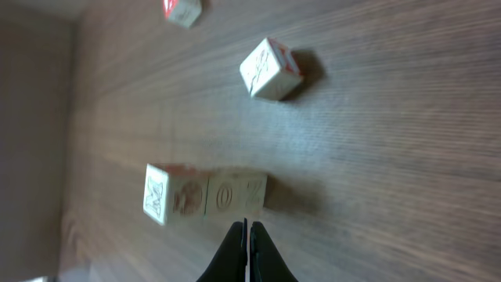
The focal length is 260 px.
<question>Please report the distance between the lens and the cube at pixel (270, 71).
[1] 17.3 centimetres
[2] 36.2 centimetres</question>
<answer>1</answer>
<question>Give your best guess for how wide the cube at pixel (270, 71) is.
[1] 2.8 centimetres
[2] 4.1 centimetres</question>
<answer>2</answer>
